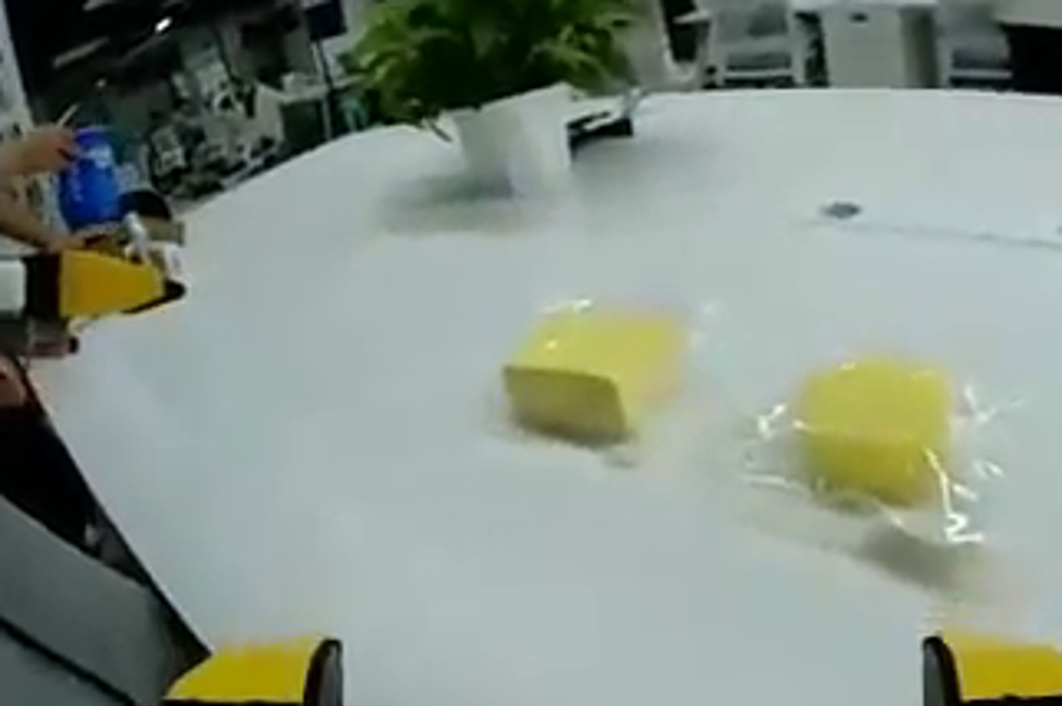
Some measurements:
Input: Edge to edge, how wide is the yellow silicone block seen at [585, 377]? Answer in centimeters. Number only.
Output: 9.8
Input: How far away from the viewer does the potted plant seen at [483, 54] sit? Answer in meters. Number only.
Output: 0.720
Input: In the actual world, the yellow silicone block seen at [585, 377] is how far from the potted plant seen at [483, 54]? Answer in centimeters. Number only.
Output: 49.0
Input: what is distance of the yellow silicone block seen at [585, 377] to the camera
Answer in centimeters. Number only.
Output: 39.8
